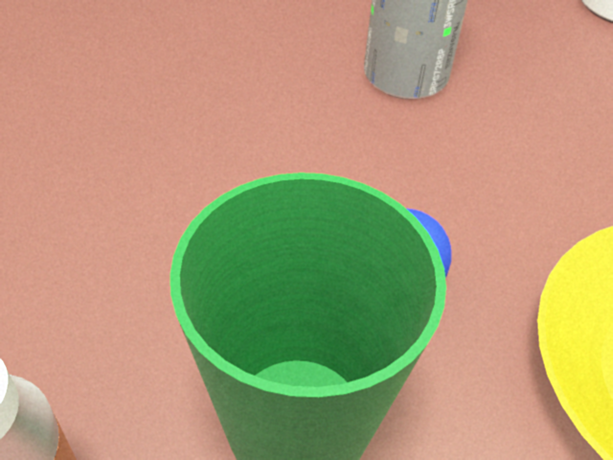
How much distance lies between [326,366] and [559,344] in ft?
0.330

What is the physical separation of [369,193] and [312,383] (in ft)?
0.342

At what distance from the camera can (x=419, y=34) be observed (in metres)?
0.407

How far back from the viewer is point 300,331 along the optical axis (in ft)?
1.020

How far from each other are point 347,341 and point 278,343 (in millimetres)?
30

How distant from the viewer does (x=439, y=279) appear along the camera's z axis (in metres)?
0.230

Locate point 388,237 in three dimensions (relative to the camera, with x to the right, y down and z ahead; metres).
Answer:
(0.028, 0.002, 0.257)

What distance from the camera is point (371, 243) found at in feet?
0.870

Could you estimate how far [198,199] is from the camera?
0.388 meters

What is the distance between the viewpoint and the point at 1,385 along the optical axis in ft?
0.697

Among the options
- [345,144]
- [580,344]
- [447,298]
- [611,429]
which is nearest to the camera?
[611,429]

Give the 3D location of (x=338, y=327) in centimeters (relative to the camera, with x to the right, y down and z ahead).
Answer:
(1.3, 4.0, 30.3)

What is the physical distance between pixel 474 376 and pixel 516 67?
22.8 cm

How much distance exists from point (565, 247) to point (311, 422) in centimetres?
20.9

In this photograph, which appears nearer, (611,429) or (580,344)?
(611,429)

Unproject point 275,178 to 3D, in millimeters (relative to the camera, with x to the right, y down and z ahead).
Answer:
(-11, -18, 255)

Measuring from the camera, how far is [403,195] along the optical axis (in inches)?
15.61

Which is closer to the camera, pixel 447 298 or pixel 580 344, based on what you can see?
pixel 580 344

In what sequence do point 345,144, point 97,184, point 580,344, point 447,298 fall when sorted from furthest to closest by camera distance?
point 345,144, point 97,184, point 447,298, point 580,344

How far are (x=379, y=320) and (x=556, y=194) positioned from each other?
0.170 meters

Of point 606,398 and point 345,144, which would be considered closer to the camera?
point 606,398

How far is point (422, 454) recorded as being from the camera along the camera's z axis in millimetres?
304

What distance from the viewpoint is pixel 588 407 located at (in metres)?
0.304
